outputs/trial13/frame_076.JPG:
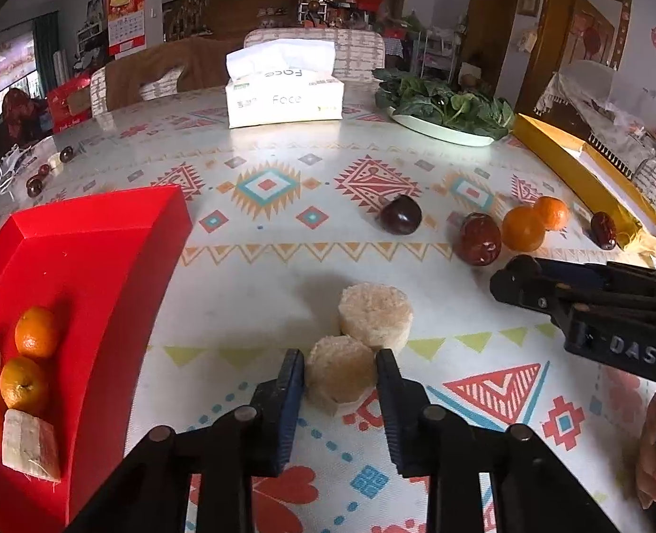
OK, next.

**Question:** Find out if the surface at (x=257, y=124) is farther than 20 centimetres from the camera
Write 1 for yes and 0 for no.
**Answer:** 1

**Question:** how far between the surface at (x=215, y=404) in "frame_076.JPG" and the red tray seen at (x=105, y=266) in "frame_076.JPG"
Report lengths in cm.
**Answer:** ~12.8 centimetres.

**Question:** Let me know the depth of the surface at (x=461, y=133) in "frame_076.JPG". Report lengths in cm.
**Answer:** ~29.8 centimetres.

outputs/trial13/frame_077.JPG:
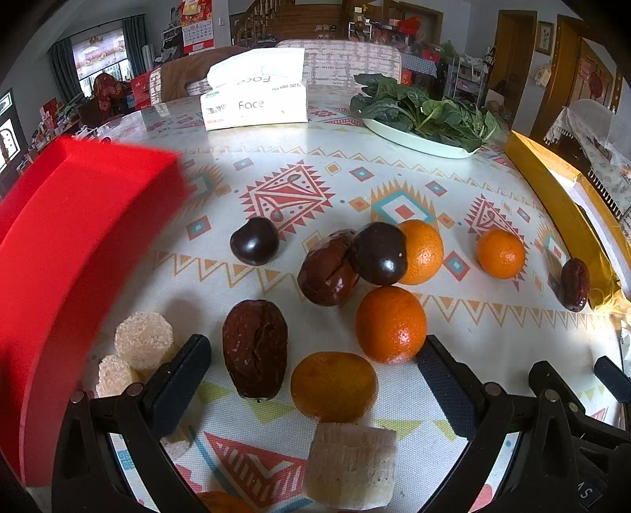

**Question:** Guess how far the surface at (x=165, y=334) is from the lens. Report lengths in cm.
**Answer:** ~9.2 centimetres.

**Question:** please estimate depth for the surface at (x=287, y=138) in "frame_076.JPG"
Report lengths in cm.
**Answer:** ~29.1 centimetres.

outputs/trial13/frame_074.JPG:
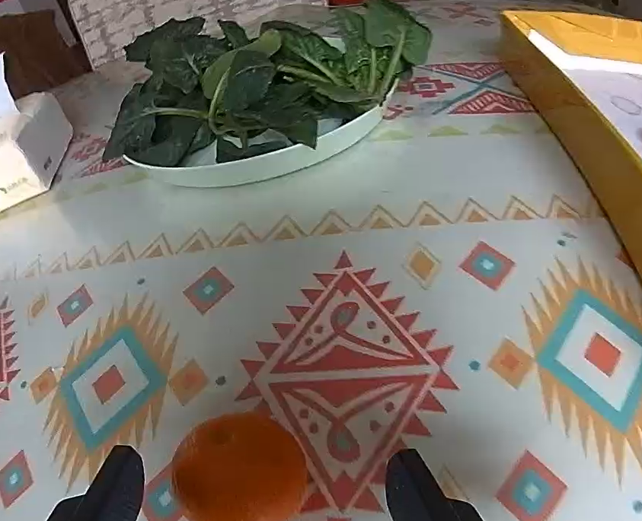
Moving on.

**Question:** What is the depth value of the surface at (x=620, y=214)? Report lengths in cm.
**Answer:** ~16.7 centimetres.

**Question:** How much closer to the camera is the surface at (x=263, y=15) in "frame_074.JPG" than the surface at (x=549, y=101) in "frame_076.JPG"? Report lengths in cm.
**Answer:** 50.2 centimetres.

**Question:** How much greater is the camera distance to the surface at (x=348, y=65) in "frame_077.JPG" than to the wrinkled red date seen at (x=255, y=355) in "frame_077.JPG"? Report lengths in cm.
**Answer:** ~46.5 centimetres.

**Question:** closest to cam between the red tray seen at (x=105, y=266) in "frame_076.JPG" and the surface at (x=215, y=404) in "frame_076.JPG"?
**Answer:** The surface at (x=215, y=404) in "frame_076.JPG".

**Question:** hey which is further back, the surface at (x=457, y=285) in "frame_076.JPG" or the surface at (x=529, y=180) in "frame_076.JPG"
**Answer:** The surface at (x=529, y=180) in "frame_076.JPG".

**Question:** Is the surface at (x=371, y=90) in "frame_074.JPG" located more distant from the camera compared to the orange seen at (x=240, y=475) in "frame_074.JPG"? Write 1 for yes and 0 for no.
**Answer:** 1

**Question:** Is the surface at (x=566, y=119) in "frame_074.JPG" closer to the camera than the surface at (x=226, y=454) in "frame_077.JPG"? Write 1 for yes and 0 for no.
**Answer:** 0

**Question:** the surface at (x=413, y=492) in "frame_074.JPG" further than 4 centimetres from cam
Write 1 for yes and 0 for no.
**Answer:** 1

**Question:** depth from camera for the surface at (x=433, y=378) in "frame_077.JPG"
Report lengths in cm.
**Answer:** ~8.6 centimetres.

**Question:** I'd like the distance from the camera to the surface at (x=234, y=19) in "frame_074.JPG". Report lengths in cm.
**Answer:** ~67.6 centimetres.

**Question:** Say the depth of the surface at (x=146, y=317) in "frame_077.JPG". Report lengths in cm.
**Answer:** ~9.6 centimetres.

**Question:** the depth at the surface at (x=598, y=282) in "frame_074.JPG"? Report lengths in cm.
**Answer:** ~16.0 centimetres.

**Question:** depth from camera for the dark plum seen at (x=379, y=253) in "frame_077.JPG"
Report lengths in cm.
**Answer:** ~9.6 centimetres.

